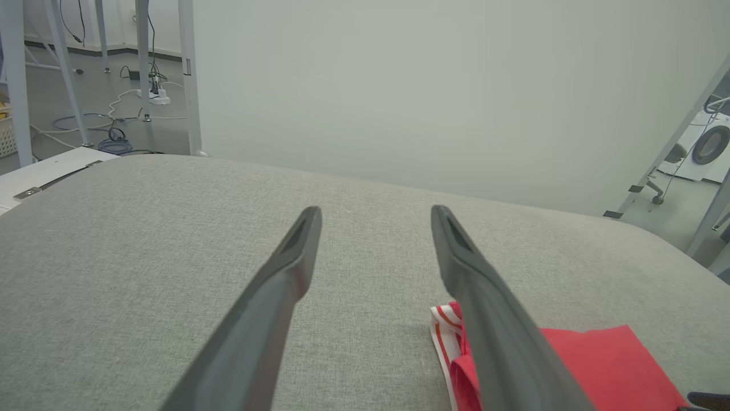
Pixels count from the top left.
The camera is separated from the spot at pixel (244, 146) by 0.688 m.
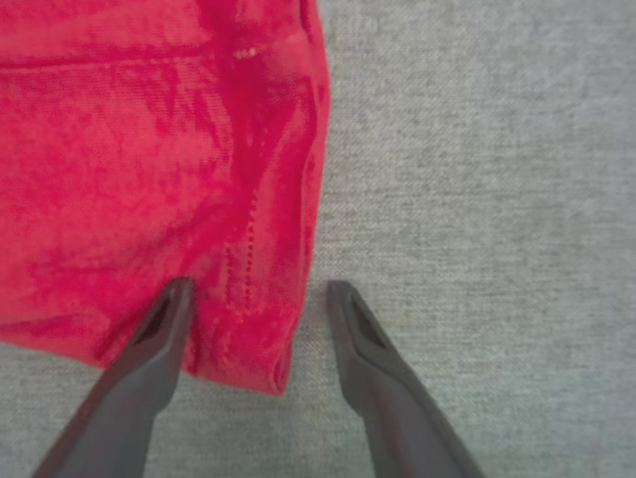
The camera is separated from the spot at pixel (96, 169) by 0.086 m.
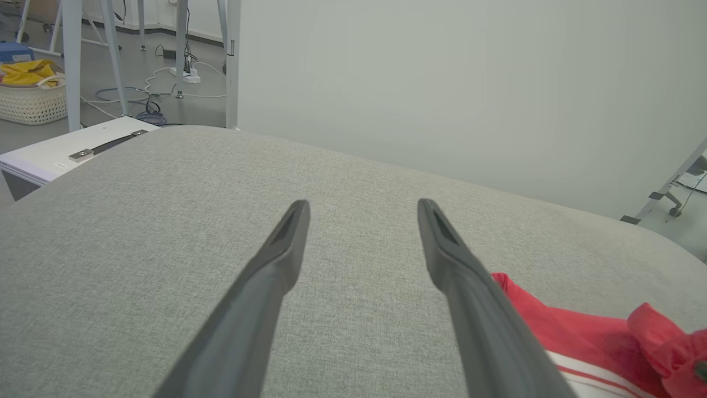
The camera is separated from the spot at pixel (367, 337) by 0.216 m.
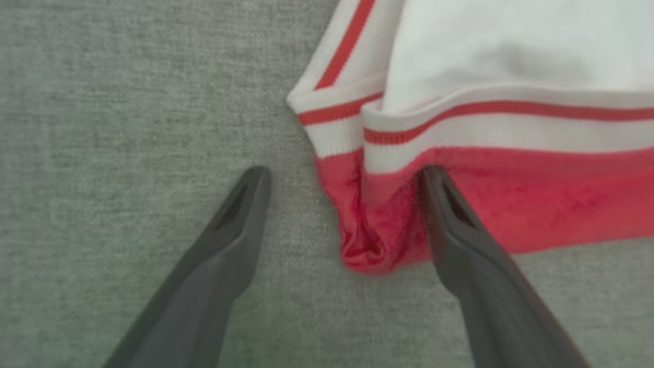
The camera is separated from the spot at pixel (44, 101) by 0.085 m.
